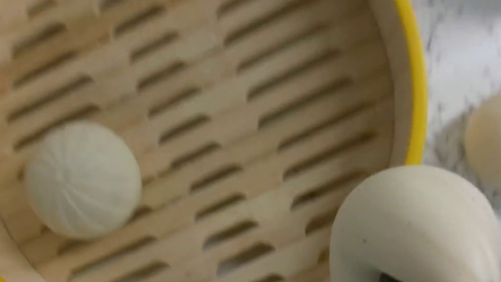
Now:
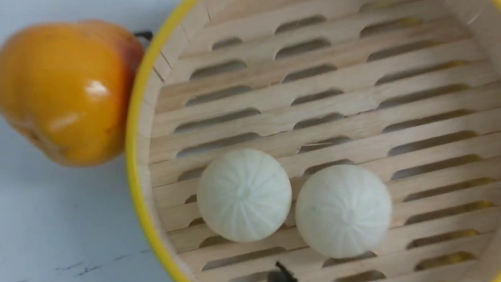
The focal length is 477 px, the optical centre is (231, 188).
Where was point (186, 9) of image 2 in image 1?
out of view
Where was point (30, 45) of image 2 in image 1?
out of view
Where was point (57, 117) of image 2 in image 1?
out of view
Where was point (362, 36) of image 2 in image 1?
out of view
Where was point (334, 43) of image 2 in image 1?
out of view
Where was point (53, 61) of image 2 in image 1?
out of view
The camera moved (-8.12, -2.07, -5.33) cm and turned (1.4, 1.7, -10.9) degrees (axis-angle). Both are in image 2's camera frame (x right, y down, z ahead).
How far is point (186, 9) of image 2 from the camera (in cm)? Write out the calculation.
In image 1: out of view, so can't triangulate
Depth by eye: about 24.7 cm
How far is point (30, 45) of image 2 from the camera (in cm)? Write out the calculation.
In image 1: out of view, so can't triangulate
Depth by eye: about 24.4 cm
